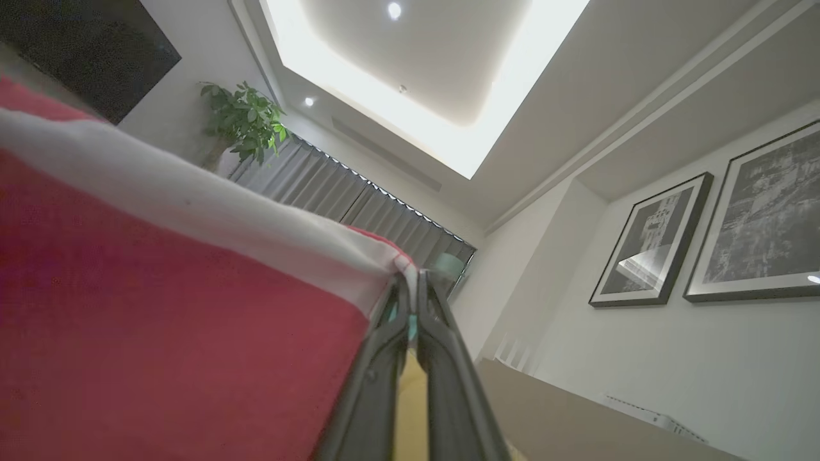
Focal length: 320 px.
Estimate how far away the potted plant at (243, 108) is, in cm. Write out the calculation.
True span ≈ 73.9 cm
Edges: (243, 81), (245, 159)
Apparent span = √((245 − 243)² + (159 − 81)²) = 78 px
Distance from the camera = focal length × true span / apparent span = 320 × 73.9 / 78 = 303.2 cm
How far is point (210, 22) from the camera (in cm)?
242.9
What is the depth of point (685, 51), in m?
1.275
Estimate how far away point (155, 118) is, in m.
2.486
